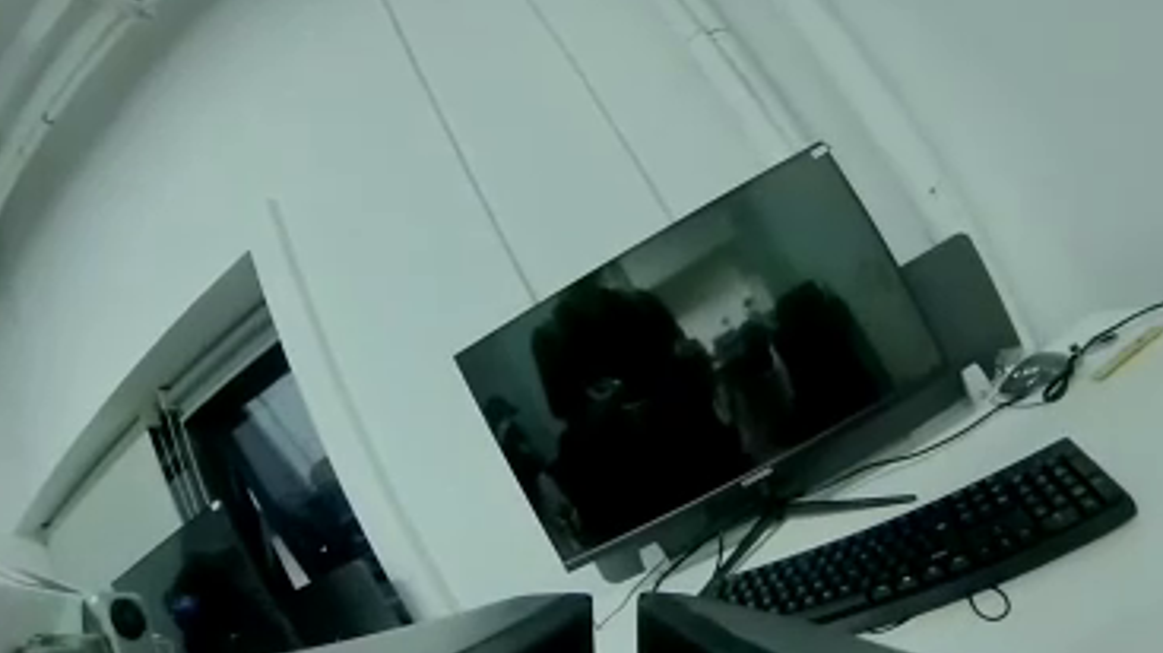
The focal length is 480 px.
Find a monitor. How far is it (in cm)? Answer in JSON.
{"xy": [755, 347], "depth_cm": 64.2}
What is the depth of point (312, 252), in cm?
101.5
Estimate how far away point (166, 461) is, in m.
1.28
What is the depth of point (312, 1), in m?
1.03
